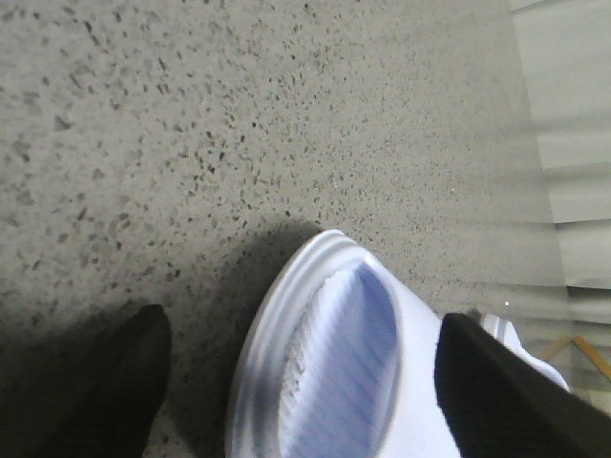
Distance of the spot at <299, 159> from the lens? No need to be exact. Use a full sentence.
Measured from the camera, the spot at <299, 159> is 19 cm away.
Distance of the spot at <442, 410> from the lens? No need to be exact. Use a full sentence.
Measured from the camera, the spot at <442, 410> is 11 cm away.
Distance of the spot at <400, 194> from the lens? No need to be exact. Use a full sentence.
Measured from the camera, the spot at <400, 194> is 27 cm away.
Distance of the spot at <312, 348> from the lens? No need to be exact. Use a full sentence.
Measured from the camera, the spot at <312, 348> is 16 cm away.
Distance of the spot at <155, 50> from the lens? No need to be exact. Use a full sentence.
Measured from the camera, the spot at <155, 50> is 13 cm away.
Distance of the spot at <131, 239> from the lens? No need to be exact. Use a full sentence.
Measured from the camera, the spot at <131, 239> is 12 cm away.
